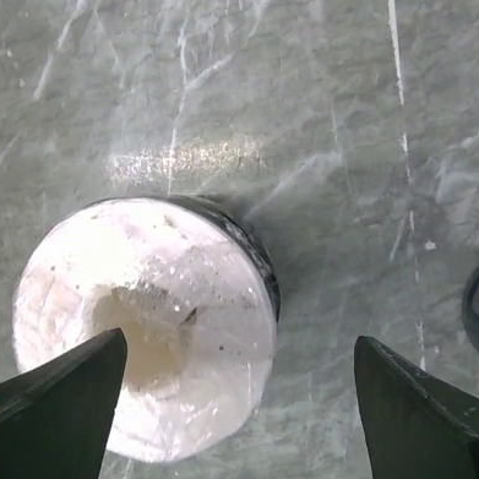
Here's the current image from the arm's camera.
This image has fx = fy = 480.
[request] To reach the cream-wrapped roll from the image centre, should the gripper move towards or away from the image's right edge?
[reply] Away from.
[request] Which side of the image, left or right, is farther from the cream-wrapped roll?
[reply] Right.
